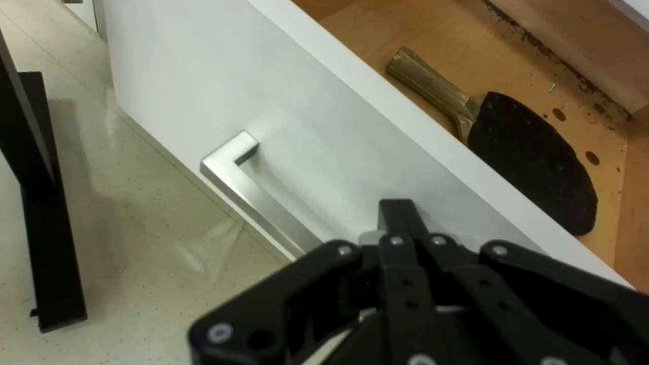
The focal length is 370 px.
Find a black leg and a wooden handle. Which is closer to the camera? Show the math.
Black leg: at (50, 244), depth ~ 76.1 cm
Wooden handle: at (433, 86), depth ~ 36.4 cm
Compare the depths: 36.4 < 76.1
Closer to the camera: wooden handle
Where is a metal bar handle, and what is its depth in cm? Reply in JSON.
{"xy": [263, 203], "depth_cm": 19.1}
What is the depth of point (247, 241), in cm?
96.6
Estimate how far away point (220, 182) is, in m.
0.193
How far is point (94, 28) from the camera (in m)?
1.053
